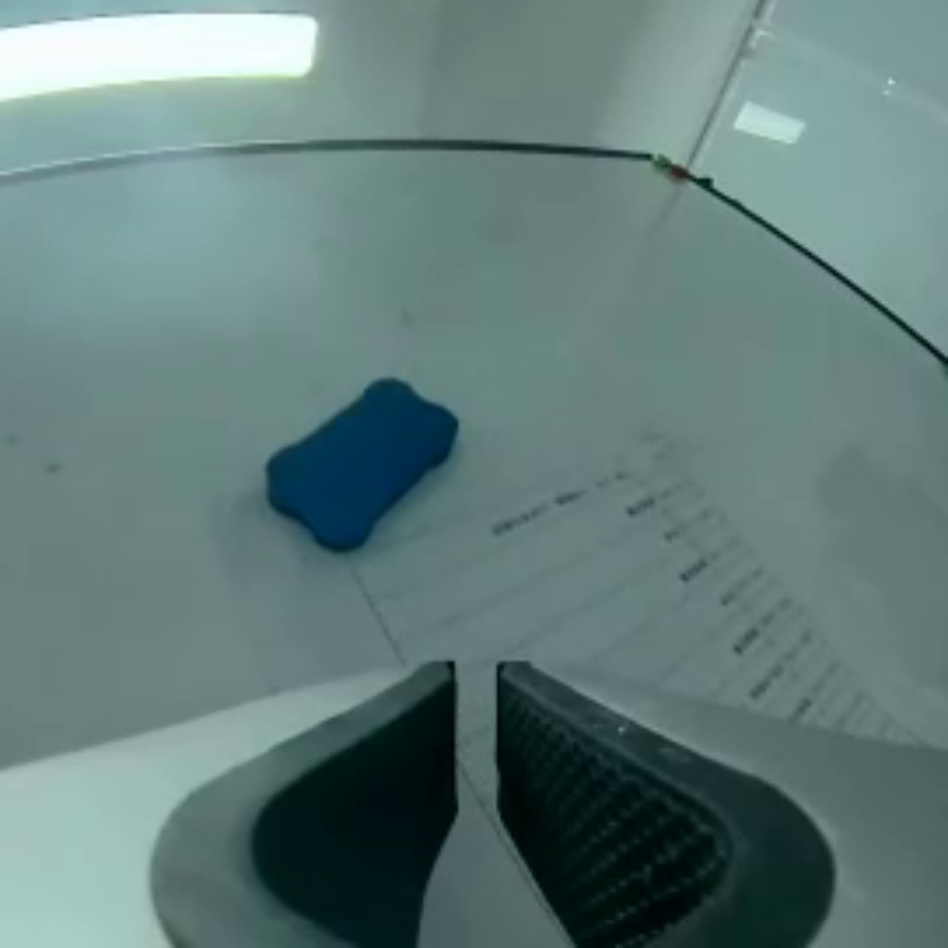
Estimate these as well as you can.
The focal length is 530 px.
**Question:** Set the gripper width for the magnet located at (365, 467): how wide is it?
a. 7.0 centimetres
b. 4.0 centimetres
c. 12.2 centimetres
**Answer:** b. 4.0 centimetres

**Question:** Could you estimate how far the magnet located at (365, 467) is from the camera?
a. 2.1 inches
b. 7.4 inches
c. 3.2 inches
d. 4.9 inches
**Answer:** b. 7.4 inches

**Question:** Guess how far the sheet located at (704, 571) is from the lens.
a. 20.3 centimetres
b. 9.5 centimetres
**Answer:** a. 20.3 centimetres

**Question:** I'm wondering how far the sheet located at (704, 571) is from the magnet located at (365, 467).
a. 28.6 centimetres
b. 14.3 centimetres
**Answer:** b. 14.3 centimetres

